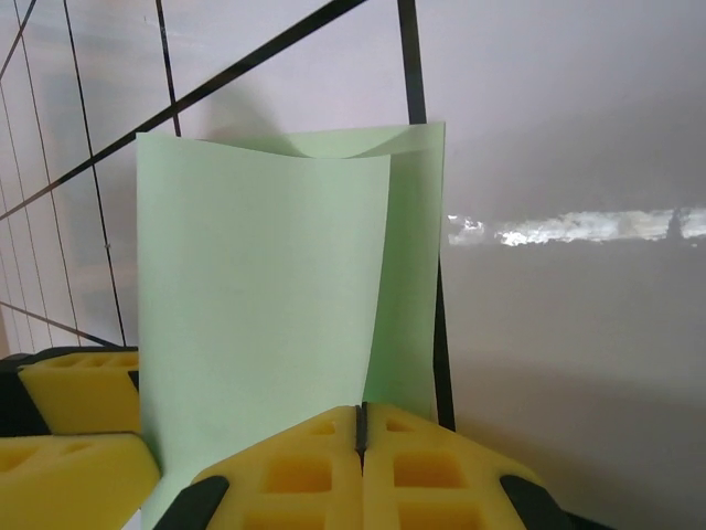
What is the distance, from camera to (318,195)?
9.9 centimetres

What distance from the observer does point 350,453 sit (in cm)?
7.0

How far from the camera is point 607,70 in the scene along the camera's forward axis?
60 mm

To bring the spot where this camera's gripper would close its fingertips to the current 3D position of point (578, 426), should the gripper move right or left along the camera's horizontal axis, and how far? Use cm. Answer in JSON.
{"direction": "right", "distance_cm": 3.5}

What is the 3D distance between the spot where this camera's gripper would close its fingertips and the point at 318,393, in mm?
19

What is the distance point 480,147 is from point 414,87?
18 millimetres

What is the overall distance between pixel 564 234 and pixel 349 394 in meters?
0.060

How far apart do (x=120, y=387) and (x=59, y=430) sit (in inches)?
1.10

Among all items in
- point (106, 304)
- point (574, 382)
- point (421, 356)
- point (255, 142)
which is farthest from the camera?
point (106, 304)

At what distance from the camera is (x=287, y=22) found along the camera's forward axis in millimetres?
103

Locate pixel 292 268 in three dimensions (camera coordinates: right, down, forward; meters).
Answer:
(-0.015, 0.000, 0.107)

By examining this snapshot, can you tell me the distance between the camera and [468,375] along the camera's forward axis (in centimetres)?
8.4

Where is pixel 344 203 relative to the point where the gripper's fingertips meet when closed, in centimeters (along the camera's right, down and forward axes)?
(-0.4, -4.9, 0.2)

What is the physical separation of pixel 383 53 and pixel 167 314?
0.094 meters

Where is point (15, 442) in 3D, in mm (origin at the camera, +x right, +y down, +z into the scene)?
(-82, 42, 105)

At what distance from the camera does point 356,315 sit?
0.321 feet

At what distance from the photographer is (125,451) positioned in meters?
0.110

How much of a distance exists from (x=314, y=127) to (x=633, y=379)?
0.264ft

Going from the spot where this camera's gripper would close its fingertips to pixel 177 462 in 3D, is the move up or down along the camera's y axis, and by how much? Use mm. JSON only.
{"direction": "down", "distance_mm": 23}

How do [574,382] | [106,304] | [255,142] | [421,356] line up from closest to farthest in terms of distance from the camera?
[574,382] < [421,356] < [255,142] < [106,304]

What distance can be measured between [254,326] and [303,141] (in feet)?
0.164

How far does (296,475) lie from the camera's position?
71 millimetres

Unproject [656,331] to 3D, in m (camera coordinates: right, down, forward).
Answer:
(0.043, 0.009, 0.061)

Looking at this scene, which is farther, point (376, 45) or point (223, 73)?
point (223, 73)

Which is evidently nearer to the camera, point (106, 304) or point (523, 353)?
point (523, 353)

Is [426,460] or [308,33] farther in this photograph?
[308,33]

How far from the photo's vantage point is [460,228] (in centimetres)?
8.0
